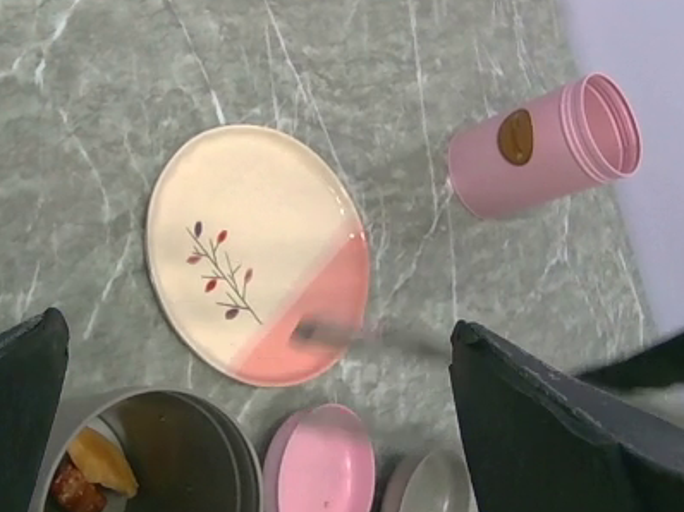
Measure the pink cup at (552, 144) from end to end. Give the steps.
Actual span ≈ 18.7 cm
Endpoints: (450, 178), (634, 117)
Span in pixels = sqrt((634 - 450)^2 + (178 - 117)^2) = 194 px
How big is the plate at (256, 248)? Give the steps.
Actual span ≈ 20.8 cm
Endpoints: (257, 128), (257, 385)
Span in pixels = 385 - 128 = 257 px
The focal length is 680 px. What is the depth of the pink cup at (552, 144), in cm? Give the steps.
Depth = focal length * actual span / span in pixels = 680 * 18.7 / 194 = 65.5 cm
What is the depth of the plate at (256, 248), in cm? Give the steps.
Depth = focal length * actual span / span in pixels = 680 * 20.8 / 257 = 55.0 cm
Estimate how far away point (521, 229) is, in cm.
77.5
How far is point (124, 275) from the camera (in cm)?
46.6
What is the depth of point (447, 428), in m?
0.63
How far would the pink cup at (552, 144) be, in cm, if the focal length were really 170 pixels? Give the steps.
Depth = focal length * actual span / span in pixels = 170 * 18.7 / 194 = 16.4 cm
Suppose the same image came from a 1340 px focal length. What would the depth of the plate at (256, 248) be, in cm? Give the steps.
Depth = focal length * actual span / span in pixels = 1340 * 20.8 / 257 = 108.5 cm
